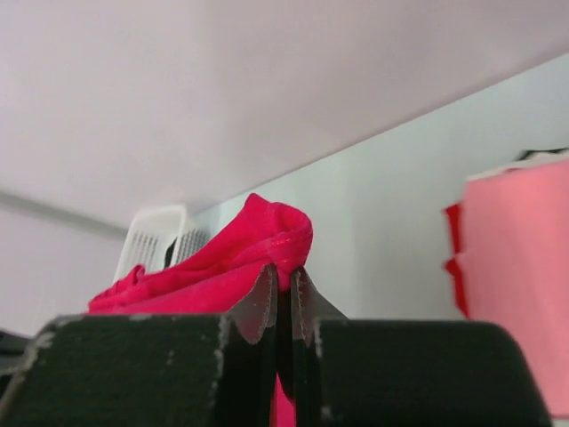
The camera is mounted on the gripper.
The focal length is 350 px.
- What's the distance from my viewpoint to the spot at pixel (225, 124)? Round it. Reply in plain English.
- The spot at pixel (225, 124) is at a depth of 62cm.
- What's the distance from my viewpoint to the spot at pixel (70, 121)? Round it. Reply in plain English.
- The spot at pixel (70, 121) is at a depth of 60cm.
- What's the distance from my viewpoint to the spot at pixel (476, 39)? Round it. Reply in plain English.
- The spot at pixel (476, 39) is at a depth of 46cm.
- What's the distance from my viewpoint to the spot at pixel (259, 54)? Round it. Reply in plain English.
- The spot at pixel (259, 54) is at a depth of 48cm.
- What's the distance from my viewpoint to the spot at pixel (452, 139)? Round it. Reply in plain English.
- The spot at pixel (452, 139) is at a depth of 54cm.
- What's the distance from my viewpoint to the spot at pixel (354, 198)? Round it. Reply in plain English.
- The spot at pixel (354, 198) is at a depth of 62cm.
